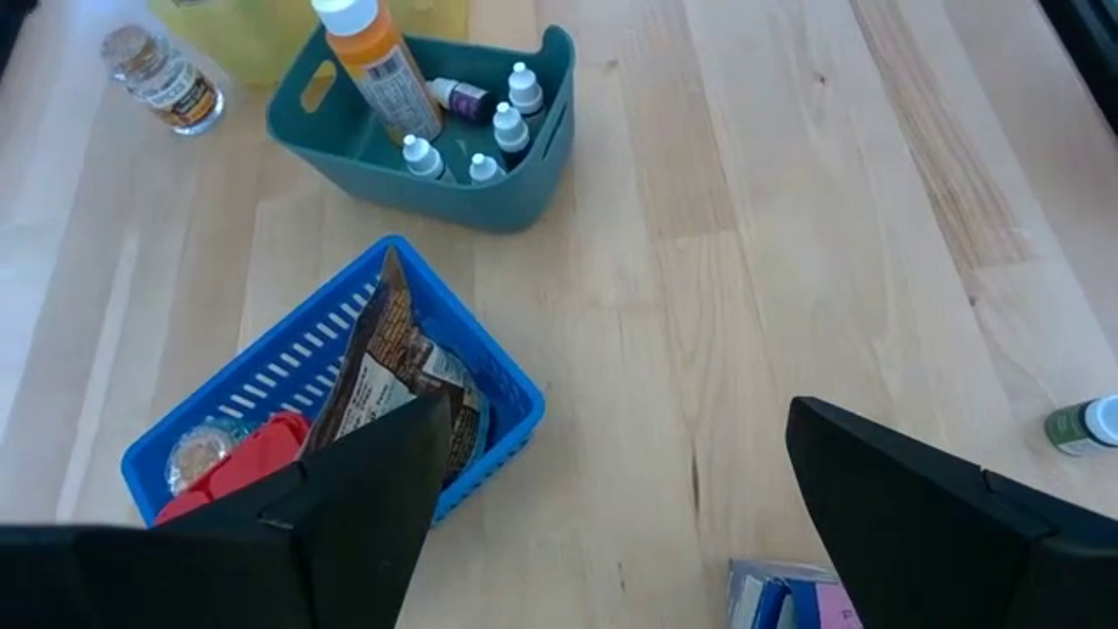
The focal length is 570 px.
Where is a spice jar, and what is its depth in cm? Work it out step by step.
Pixel: (161, 77)
Edge pixels: (143, 100), (181, 56)
Span in the image = √((181 − 143)² + (100 − 56)²) = 58 px
Actual span ≈ 3.6 cm
Depth = focal length × actual span / span in the image = 570 × 3.6 / 58 = 35.4 cm
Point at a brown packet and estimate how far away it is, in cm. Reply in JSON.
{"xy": [397, 367], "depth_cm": 20.8}
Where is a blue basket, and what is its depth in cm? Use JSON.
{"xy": [276, 378], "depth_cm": 26.2}
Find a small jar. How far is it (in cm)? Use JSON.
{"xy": [1080, 427], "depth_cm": 21.8}
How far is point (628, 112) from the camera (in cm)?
33.1
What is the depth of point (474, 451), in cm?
25.4
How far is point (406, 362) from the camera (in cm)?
21.6
